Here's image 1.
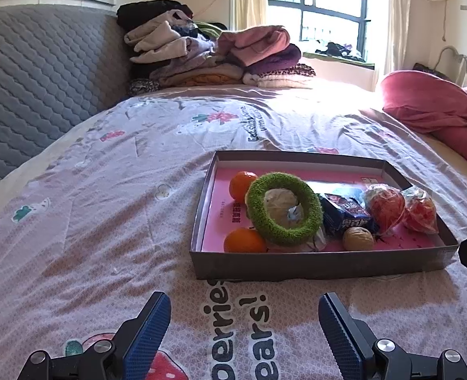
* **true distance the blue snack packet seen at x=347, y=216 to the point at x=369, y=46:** 3.61 metres
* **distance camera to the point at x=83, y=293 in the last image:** 0.19 metres
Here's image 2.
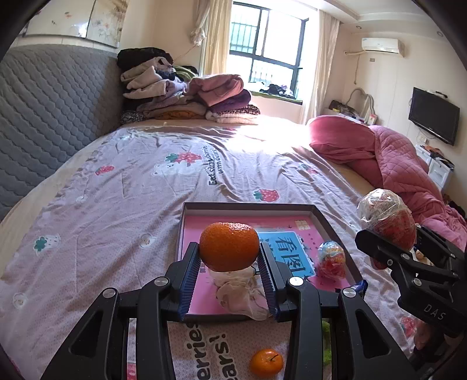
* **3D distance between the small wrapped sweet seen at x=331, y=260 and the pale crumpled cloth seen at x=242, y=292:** 0.16 metres
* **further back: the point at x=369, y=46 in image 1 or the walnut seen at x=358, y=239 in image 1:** the point at x=369, y=46 in image 1
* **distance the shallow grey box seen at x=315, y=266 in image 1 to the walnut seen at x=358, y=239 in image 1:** 0.06 metres
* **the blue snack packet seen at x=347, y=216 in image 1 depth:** 0.24 metres
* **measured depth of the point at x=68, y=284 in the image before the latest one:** 0.20 metres
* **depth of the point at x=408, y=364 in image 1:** 0.05 metres
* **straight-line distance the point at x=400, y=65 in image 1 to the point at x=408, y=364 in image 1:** 3.30 metres
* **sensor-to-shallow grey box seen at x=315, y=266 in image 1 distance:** 0.20 metres
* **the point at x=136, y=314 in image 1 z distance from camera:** 0.18 metres
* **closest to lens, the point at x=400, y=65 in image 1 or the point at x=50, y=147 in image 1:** the point at x=50, y=147 in image 1
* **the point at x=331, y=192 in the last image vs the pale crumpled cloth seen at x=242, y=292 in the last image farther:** the point at x=331, y=192 in the last image
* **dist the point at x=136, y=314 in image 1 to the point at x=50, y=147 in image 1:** 0.65 metres
